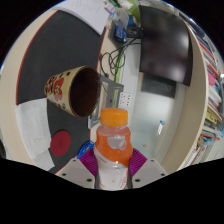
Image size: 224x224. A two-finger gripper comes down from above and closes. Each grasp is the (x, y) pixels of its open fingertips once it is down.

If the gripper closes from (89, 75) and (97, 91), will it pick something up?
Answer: No

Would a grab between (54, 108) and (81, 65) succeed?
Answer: Yes

